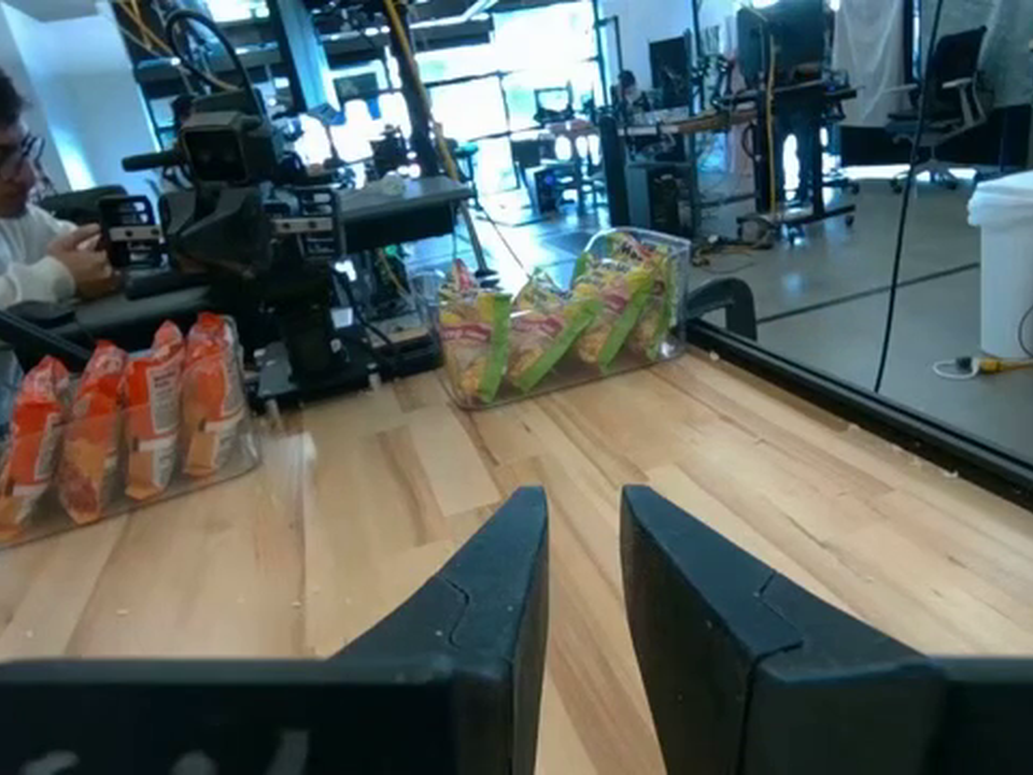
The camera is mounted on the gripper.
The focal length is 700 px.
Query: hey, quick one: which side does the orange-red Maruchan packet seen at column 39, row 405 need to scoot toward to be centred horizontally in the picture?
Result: right
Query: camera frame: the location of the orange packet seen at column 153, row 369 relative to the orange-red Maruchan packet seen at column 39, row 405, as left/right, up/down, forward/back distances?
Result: 0.076 metres right, 0.029 metres up, 0.024 metres forward
